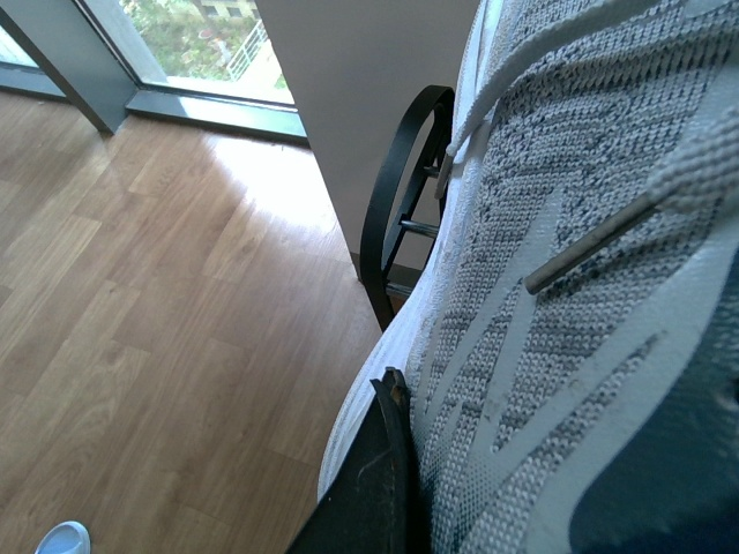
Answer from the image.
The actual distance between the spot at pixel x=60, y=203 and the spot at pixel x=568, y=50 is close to 143.5 cm.
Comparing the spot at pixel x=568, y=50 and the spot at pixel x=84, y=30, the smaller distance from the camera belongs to the spot at pixel x=568, y=50.
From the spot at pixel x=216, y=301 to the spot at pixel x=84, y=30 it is 83.5 cm.
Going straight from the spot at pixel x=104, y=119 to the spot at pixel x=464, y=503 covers 154.7 cm.
